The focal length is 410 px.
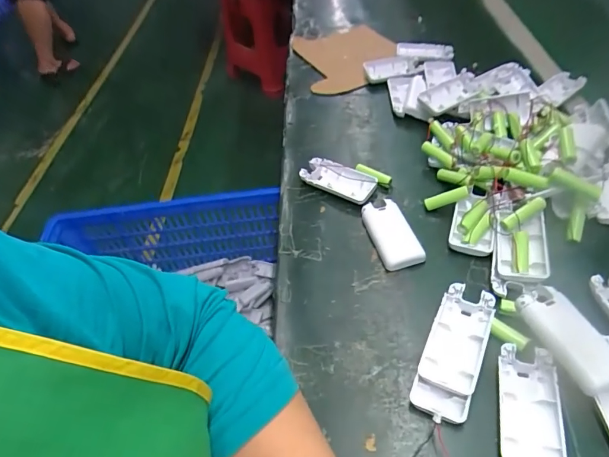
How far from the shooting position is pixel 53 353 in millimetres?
189

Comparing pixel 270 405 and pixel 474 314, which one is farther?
pixel 474 314

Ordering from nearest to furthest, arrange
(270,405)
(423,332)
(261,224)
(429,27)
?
(270,405) → (423,332) → (429,27) → (261,224)

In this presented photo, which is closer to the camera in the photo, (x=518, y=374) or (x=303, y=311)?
(x=518, y=374)

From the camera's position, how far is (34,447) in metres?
0.174

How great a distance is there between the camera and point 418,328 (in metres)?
0.372

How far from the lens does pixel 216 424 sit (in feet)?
0.924

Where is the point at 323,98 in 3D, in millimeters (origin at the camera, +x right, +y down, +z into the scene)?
(31, -203, 636)

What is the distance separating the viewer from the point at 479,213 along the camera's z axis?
0.423 meters

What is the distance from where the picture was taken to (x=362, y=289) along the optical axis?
0.412 metres

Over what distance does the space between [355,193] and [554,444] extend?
0.314 metres

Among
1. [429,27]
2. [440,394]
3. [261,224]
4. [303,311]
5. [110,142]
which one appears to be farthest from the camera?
[110,142]

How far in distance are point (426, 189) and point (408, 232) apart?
77mm

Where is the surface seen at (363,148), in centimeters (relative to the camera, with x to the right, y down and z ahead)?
(8.1, -10.8, 54.8)

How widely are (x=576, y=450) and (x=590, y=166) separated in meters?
0.275

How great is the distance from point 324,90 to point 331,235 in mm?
292

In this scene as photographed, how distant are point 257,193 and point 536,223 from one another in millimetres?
691

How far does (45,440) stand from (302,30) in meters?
0.898

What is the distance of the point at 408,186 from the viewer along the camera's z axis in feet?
1.611

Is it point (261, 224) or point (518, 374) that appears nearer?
point (518, 374)

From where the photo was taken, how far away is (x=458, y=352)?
0.337m

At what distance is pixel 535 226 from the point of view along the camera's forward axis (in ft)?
1.352

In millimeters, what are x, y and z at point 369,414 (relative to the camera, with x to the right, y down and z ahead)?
(54, 154, 336)
